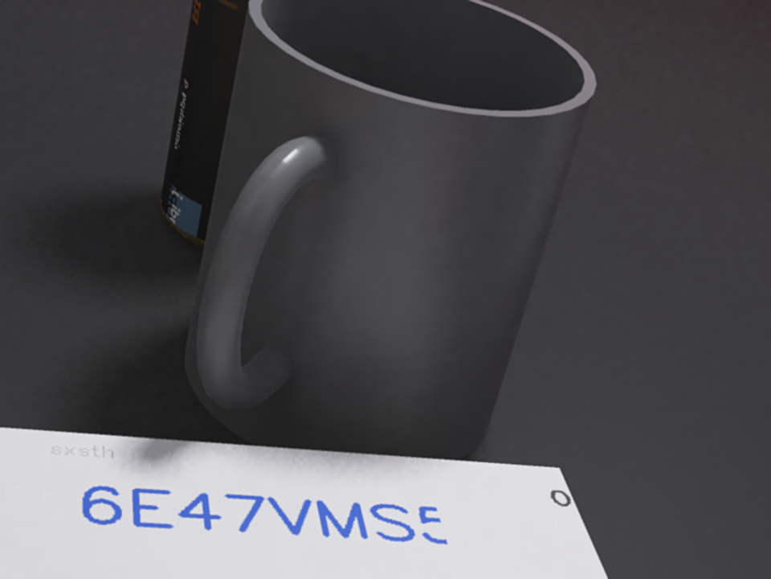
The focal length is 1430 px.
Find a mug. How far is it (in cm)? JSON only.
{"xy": [380, 221], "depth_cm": 33.5}
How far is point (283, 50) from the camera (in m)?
0.33
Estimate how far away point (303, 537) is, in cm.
30.6
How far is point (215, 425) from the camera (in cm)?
37.7
